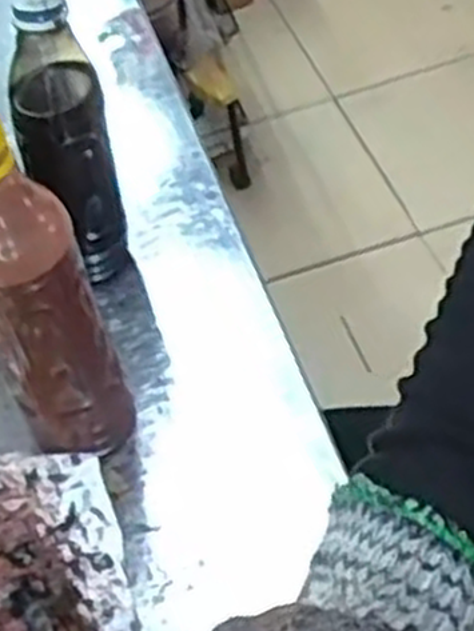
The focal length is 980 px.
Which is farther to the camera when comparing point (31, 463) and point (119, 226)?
point (119, 226)

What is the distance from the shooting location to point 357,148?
177.6 cm

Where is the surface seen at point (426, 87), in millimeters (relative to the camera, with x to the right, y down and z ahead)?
(356, -431, 1861)

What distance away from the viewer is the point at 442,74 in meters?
1.876

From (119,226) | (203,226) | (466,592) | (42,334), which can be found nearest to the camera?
(466,592)

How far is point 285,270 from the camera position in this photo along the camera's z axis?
5.243ft

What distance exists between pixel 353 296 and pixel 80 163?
1.010 metres

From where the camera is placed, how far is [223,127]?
5.278 feet

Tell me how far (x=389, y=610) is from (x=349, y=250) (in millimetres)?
1358

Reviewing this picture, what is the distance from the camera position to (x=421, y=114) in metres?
1.828

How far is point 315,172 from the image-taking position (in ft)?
5.732

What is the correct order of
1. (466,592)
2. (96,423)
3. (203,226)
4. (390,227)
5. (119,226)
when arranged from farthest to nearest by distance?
(390,227), (203,226), (119,226), (96,423), (466,592)

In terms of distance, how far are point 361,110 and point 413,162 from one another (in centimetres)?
15.3

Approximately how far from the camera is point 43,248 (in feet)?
1.438

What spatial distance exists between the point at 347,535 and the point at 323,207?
4.587 feet

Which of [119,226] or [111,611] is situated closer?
[111,611]

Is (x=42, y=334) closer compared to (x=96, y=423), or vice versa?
(x=42, y=334)

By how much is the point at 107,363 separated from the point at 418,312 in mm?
1049

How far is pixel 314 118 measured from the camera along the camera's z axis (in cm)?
180.9

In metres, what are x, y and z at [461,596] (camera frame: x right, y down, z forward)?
(0.064, 0.080, 0.299)

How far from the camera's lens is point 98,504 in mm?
516

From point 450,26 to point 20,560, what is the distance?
1708 mm

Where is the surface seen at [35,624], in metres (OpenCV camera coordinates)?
(-0.081, 0.123, 0.401)
